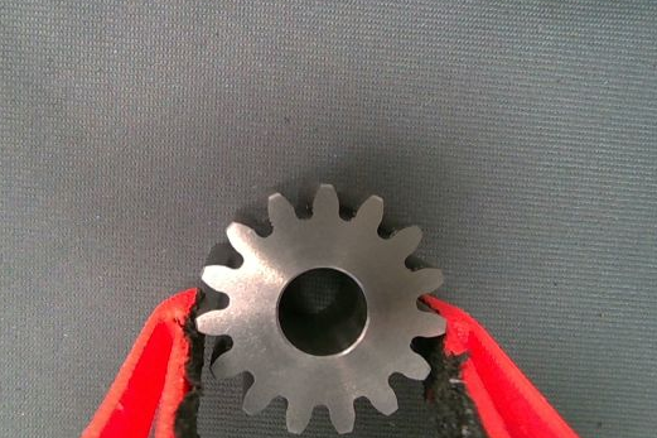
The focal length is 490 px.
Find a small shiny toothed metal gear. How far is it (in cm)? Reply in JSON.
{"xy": [288, 369], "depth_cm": 8.2}
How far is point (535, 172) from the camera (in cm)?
10.2
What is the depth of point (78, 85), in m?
0.097
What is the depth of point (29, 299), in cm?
9.8
